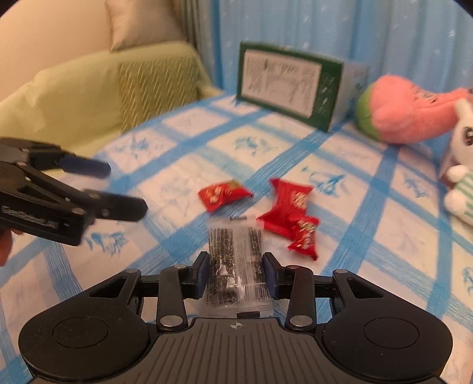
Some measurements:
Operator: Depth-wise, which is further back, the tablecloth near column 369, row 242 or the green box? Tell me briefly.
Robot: The green box is further away.
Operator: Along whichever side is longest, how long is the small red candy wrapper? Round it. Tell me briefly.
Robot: About 4 cm.
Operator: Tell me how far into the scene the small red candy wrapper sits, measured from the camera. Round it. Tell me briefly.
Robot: Close to 21 cm.
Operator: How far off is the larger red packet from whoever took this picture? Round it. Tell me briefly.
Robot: Looks like 19 cm.
